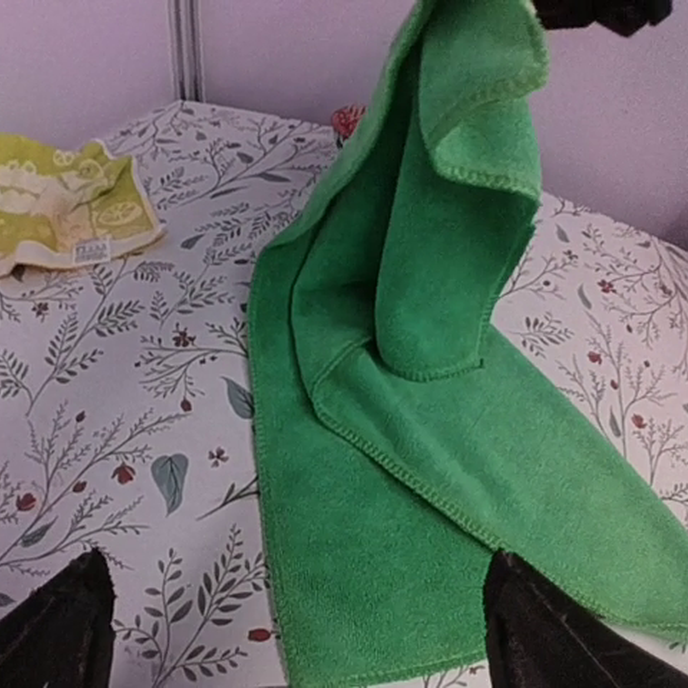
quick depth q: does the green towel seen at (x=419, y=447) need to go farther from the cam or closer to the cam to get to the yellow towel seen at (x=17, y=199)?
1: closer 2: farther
2
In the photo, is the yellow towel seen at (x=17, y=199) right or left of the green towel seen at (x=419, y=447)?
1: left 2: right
1
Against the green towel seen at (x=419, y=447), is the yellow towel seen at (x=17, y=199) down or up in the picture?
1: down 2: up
2
